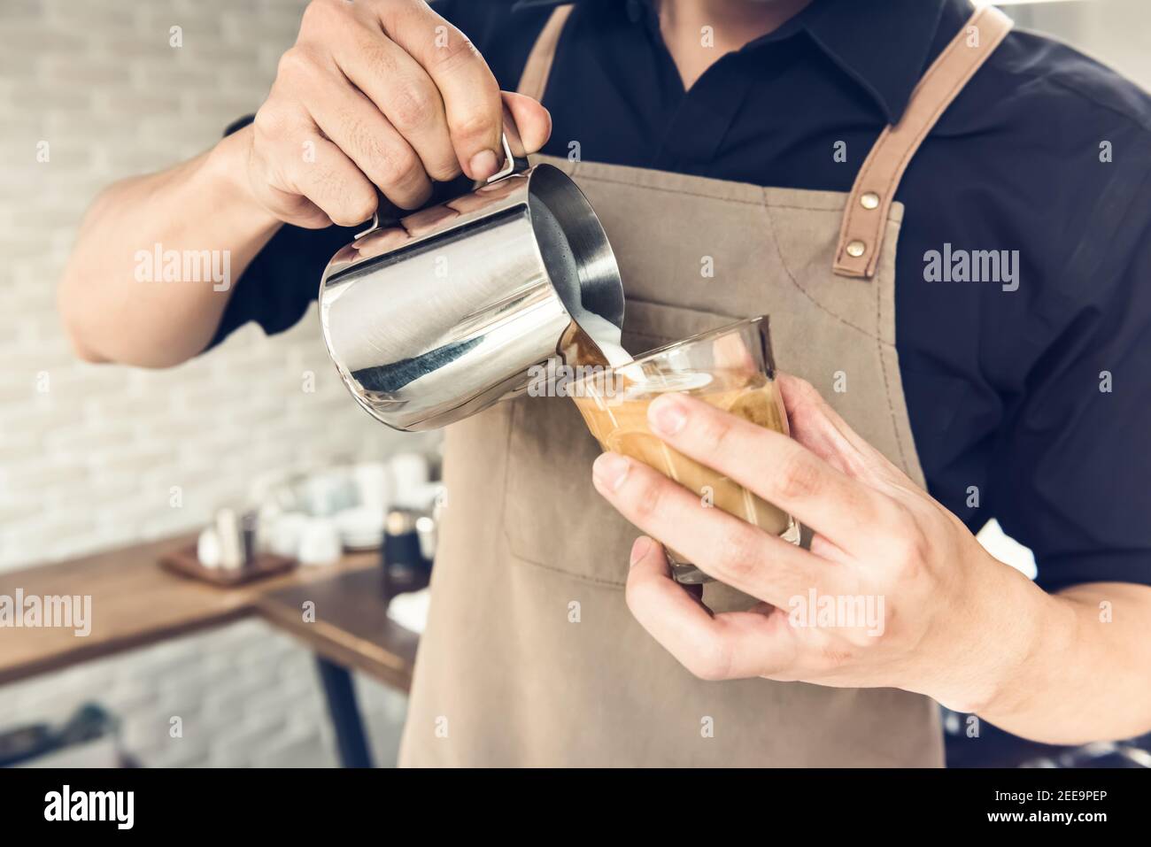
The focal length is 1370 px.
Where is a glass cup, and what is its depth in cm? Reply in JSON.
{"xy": [706, 380], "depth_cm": 41.6}
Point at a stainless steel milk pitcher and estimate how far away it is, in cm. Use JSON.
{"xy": [468, 296], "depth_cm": 44.2}
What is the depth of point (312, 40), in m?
0.44
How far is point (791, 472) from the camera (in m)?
0.38
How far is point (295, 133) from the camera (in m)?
0.45
